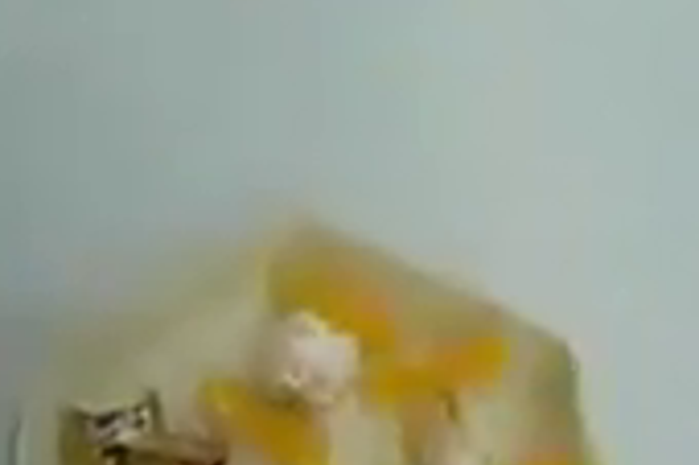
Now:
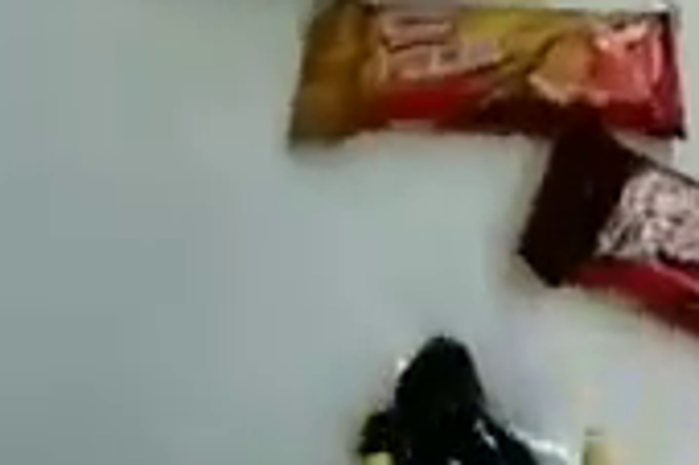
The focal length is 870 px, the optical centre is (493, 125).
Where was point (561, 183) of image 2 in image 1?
out of view
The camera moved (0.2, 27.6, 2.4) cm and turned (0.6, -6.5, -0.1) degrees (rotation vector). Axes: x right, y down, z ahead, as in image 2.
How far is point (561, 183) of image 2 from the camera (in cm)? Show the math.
Same point in image 1: out of view, so can't triangulate
Depth by eye ≈ 17.2 cm
